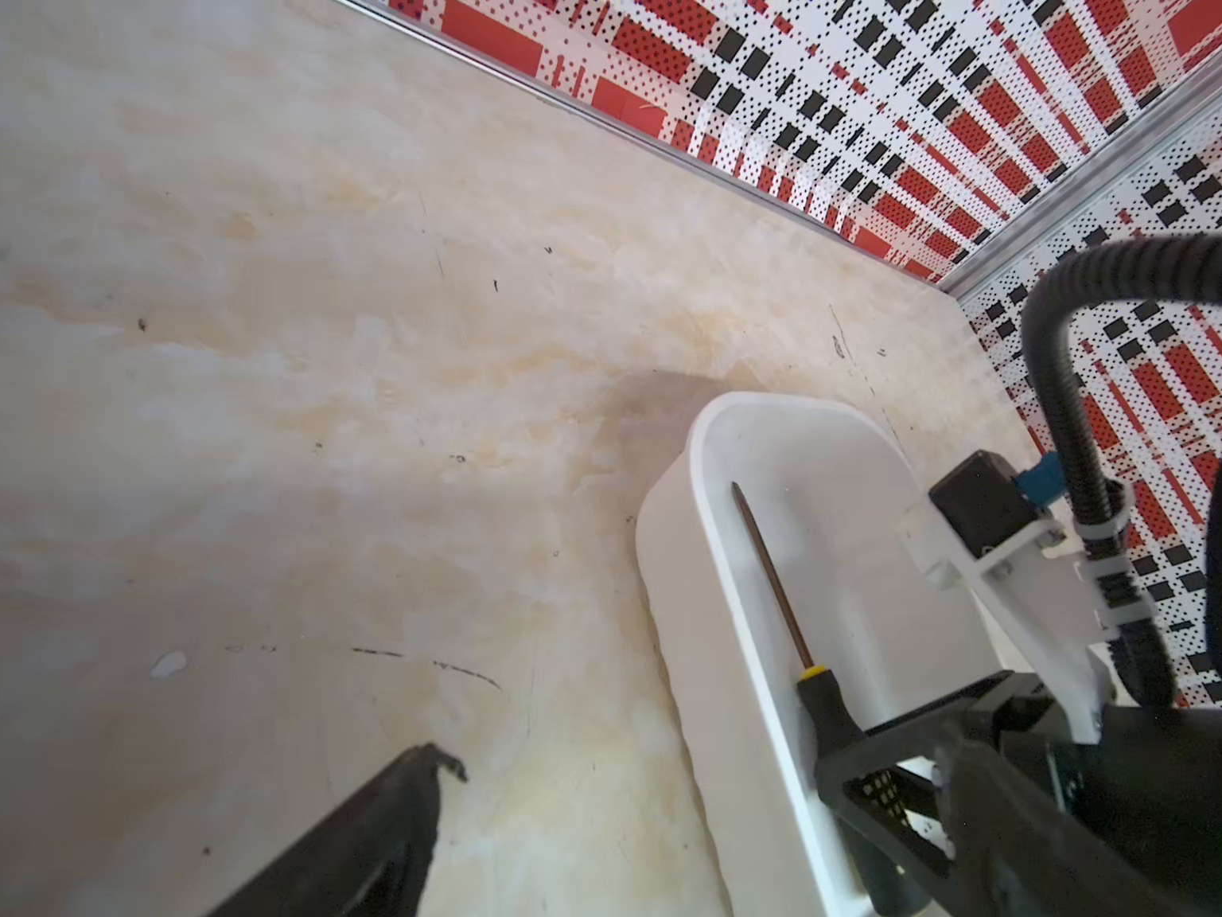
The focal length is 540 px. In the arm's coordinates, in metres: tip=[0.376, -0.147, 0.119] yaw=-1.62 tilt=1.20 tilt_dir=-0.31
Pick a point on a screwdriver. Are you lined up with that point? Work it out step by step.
Screwdriver: at (899, 900)
Going straight down, the gripper lands at: (494, 836)
Error right in the picture ~ 0.158 m
Error up in the picture ~ -0.015 m
Picture right, in the arm's axes = (cos(yaw), sin(yaw)) = (cos(-1.62), sin(-1.62)) = (-0.049, -0.999)
Picture up, in the arm's axes = (-sin(yaw), cos(yaw)) = (0.999, -0.049)
Move = error right * picture right + error up * picture up = 0.158 * (-0.049, -0.999) + (-0.015) * (0.999, -0.049) = (-0.023, -0.157) m
Goal = tip + move = (0.376, -0.147) + (-0.023, -0.157) = (0.353, -0.304) m
Distance to move = sqrt((-0.023)**2 + (-0.157)**2) = 0.159 m
Lined up (within 0.02 m)? 0.159 >= 0.02, so no
